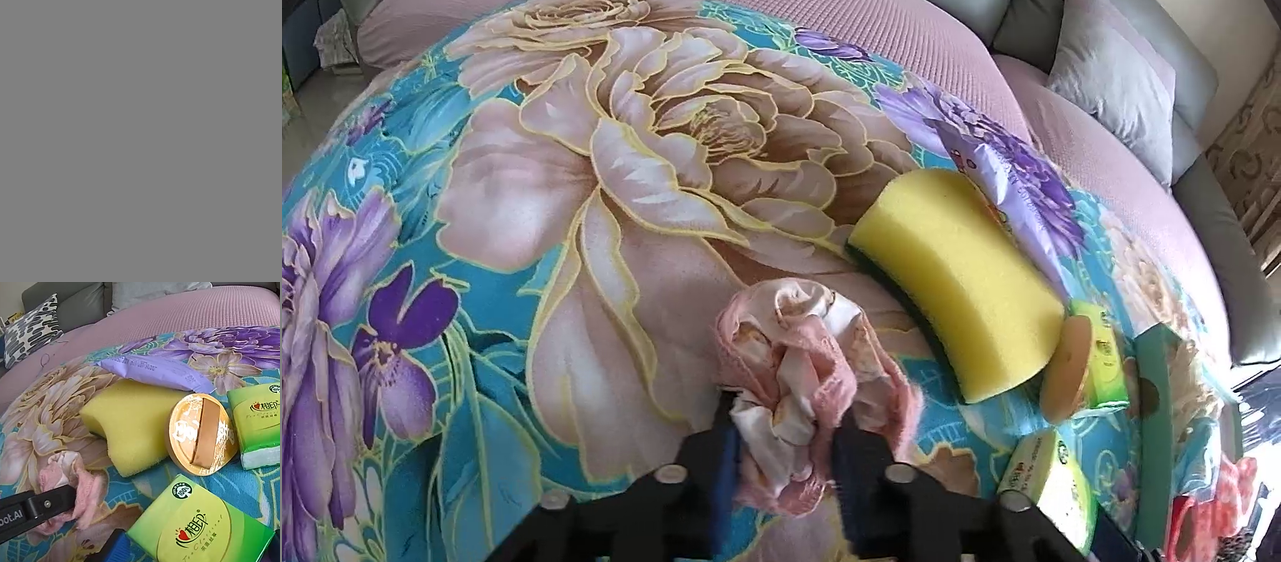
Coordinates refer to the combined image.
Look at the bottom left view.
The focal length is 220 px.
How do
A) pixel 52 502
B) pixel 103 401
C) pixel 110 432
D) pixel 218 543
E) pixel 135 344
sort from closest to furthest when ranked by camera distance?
pixel 218 543, pixel 52 502, pixel 110 432, pixel 103 401, pixel 135 344

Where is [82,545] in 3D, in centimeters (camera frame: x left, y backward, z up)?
(4.6, -14.1, -8.5)

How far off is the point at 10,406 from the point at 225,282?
2.666 feet

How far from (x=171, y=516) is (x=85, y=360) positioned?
398 mm

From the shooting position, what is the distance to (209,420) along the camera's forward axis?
132mm

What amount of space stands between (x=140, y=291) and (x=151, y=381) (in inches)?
28.98

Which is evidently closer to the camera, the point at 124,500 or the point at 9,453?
the point at 124,500

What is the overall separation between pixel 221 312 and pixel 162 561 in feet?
1.49

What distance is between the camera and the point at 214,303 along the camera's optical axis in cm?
46.1

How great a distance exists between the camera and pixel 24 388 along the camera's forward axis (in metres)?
0.78

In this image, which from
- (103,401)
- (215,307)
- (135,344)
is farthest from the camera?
(215,307)

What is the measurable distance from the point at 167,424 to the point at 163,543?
6.5 cm

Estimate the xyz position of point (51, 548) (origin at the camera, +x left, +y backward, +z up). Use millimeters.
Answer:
(79, -152, -95)

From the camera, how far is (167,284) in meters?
0.70

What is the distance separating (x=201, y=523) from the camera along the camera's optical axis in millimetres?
94

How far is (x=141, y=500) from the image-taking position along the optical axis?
0.475 feet

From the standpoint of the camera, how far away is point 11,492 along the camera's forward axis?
0.765 feet

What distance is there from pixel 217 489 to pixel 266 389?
8.2cm

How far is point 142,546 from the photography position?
9.5cm

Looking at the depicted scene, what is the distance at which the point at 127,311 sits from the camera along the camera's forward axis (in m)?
0.69

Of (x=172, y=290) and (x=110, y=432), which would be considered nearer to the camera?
(x=110, y=432)

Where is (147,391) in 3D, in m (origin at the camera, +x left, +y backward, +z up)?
(-0.005, -0.180, 0.024)

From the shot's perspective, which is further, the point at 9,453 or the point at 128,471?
the point at 9,453
